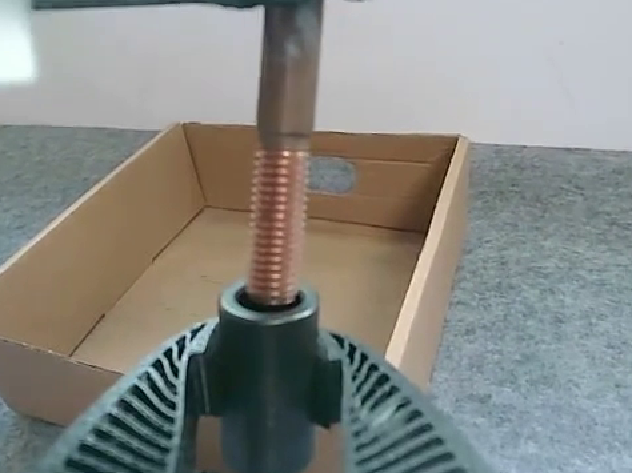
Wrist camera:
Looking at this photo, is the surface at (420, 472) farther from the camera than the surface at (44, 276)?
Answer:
No
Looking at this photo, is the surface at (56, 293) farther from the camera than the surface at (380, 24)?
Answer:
No
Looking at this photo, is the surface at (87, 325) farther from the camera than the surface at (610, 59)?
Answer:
No
